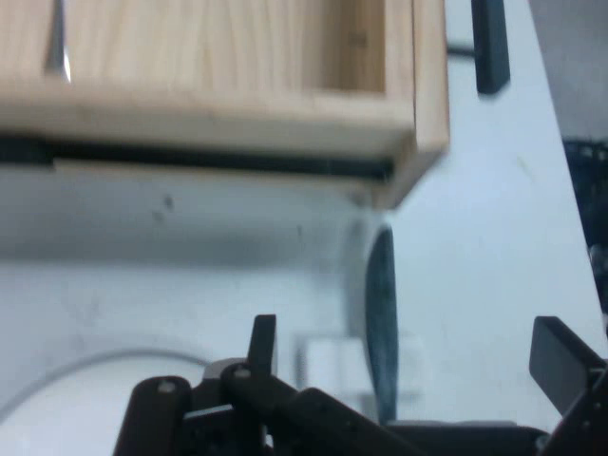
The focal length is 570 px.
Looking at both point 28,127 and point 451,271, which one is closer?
point 28,127

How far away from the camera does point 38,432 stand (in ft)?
1.07

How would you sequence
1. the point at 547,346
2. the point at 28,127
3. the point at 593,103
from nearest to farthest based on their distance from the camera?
the point at 547,346 < the point at 28,127 < the point at 593,103

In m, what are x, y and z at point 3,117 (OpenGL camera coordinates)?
(-0.145, 0.053, -0.280)

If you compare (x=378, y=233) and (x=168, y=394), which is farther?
(x=378, y=233)

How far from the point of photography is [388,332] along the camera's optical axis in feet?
1.13

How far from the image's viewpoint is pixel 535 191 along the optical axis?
0.41 metres

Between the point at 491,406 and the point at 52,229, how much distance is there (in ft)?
0.97

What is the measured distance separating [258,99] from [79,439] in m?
0.22

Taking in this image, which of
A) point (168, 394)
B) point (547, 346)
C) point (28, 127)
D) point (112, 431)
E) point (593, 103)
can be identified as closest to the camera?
point (168, 394)

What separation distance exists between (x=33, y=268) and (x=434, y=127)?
0.26 meters

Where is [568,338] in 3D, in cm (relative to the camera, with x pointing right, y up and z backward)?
(6.8, -2.9, -15.0)

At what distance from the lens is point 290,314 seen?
14.35 inches

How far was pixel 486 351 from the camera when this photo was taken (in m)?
0.37

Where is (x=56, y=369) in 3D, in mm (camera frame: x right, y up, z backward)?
(-147, -84, -344)

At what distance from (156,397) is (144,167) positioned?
221 millimetres

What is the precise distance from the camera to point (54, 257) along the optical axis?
366mm

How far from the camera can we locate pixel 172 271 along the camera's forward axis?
1.209ft

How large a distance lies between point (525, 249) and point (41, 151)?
30.5 centimetres

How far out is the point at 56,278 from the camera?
0.36m

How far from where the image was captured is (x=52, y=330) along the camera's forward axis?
35.2cm

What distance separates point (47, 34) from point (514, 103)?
1.083 feet

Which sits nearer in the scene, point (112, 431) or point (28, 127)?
point (28, 127)
